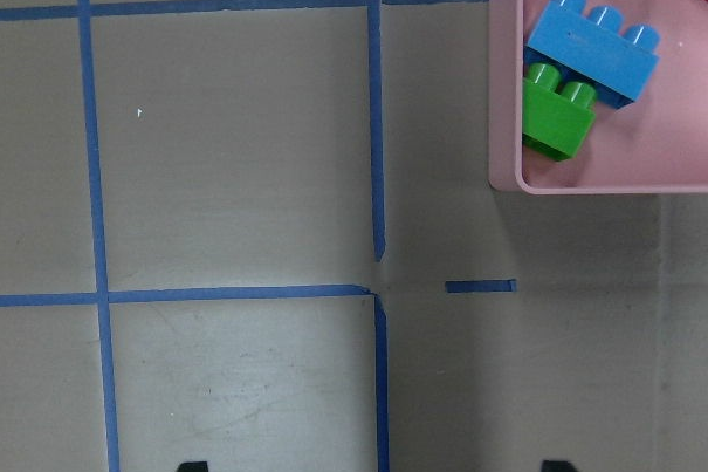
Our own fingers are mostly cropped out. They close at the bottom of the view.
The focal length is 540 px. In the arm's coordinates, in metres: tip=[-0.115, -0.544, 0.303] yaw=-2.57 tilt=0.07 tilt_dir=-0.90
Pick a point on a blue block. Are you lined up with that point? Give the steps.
Blue block: at (589, 49)
Spot straight below the gripper: (356, 326)
Offset right in the image ≈ 0.179 m
Offset up in the image ≈ 0.214 m
Image right, in the arm's axes = (cos(yaw), sin(yaw)) = (cos(-2.57), sin(-2.57)) = (-0.841, -0.541)
Image up, in the arm's axes = (-sin(yaw), cos(yaw)) = (0.541, -0.841)
Move = offset right × image right + offset up × image up = 0.179 × (-0.841, -0.541) + 0.214 × (0.541, -0.841) = (-0.035, -0.277) m
New position = tip + move = (-0.115, -0.544) + (-0.035, -0.277) = (-0.150, -0.821) m
Distance to move = √((-0.035)² + (-0.277)²) = 0.279 m
Lined up (within 0.02 m)? 0.279 ≥ 0.02, so no
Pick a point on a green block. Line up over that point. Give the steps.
Green block: at (558, 120)
Spot straight below the gripper: (356, 326)
Offset right in the image ≈ 0.157 m
Offset up in the image ≈ 0.163 m
Image right, in the arm's axes = (cos(yaw), sin(yaw)) = (cos(-2.57), sin(-2.57)) = (-0.841, -0.541)
Image up, in the arm's axes = (-sin(yaw), cos(yaw)) = (0.541, -0.841)
Move = offset right × image right + offset up × image up = 0.157 × (-0.841, -0.541) + 0.163 × (0.541, -0.841) = (-0.044, -0.222) m
New position = tip + move = (-0.115, -0.544) + (-0.044, -0.222) = (-0.159, -0.766) m
Distance to move = √((-0.044)² + (-0.222)²) = 0.226 m
Lined up before the move (within 0.02 m)? 0.226 ≥ 0.02, so no
